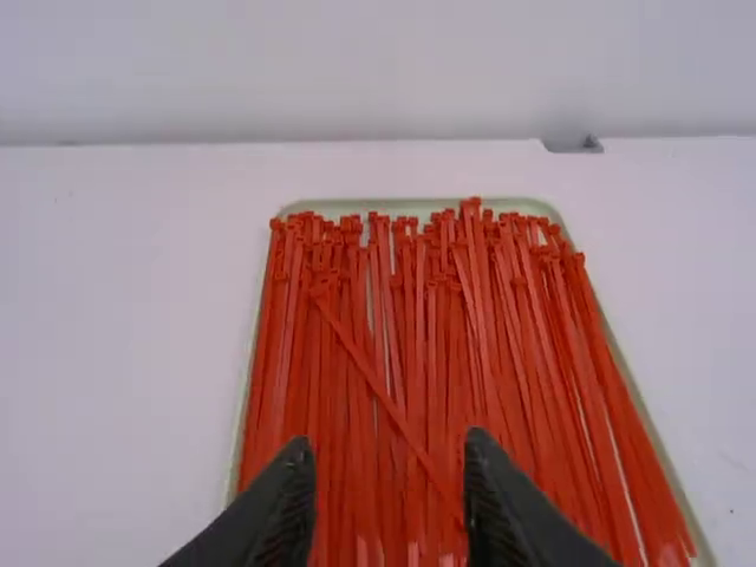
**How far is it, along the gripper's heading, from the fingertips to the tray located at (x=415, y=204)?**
360 millimeters from the fingertips.

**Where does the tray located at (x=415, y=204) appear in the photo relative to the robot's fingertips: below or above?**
In the photo, the tray located at (x=415, y=204) is above the robot's fingertips.

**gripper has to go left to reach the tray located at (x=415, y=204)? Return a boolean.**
False

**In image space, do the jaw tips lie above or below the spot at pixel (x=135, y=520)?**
In the picture, the jaw tips are above the spot at pixel (x=135, y=520).

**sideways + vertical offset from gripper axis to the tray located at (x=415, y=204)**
Shift 25 millimeters right and 50 millimeters down.

